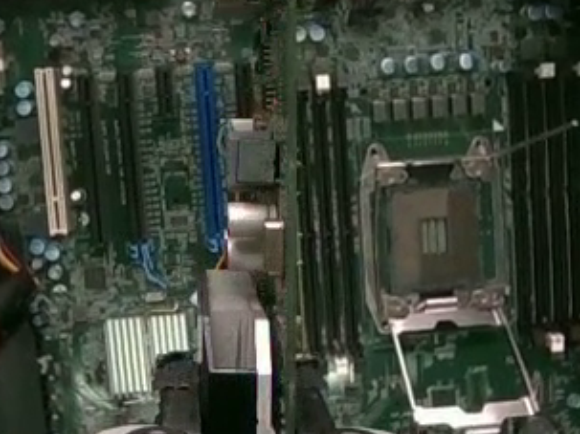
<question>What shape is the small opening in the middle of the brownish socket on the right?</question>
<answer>Roughly rectangular</answer>
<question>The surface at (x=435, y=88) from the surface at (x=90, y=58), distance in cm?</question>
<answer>18.2</answer>
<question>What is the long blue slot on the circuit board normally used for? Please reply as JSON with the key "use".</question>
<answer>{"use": "plugging in an expansion card"}</answer>
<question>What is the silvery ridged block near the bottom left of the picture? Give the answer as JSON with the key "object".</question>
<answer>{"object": "heat sink"}</answer>
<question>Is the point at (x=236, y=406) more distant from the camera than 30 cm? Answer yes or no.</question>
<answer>no</answer>
